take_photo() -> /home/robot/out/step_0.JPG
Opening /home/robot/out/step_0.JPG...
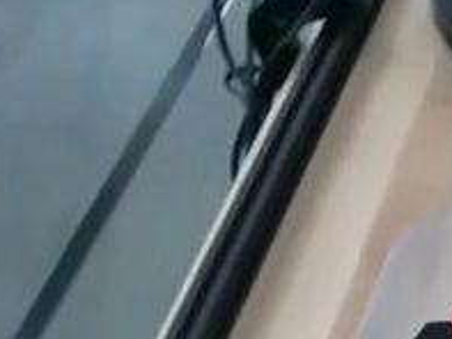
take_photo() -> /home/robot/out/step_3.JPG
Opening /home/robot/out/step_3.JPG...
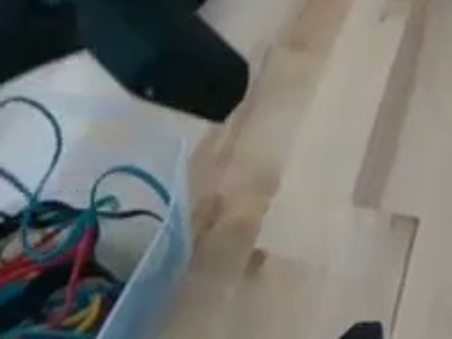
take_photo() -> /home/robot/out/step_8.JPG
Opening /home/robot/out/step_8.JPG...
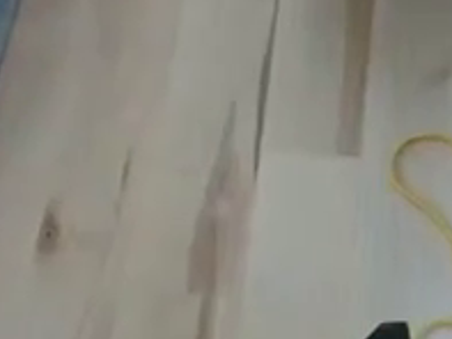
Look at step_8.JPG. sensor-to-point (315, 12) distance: 0.35 m.
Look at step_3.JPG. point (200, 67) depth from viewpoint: 0.26 m.
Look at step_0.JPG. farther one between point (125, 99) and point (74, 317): Point (125, 99).
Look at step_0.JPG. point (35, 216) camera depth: 2.01 m.
